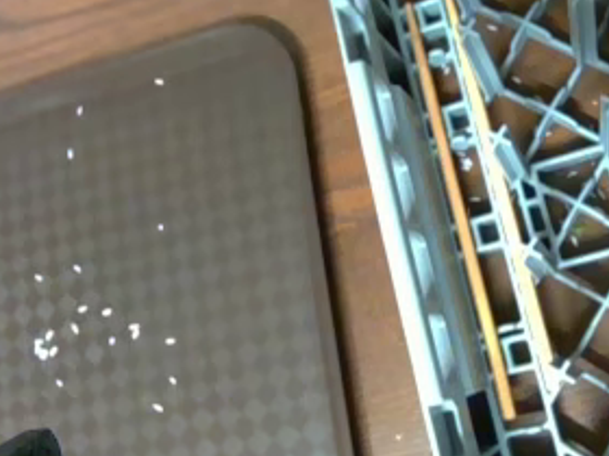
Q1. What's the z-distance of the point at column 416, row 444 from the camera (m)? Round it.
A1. 0.39 m

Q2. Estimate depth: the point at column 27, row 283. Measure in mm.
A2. 510 mm

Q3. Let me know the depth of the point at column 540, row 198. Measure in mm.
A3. 361 mm

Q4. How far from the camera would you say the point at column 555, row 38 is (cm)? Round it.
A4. 37 cm

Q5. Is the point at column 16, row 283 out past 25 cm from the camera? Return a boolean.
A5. true

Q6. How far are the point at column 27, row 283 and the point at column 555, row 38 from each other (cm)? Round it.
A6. 37 cm

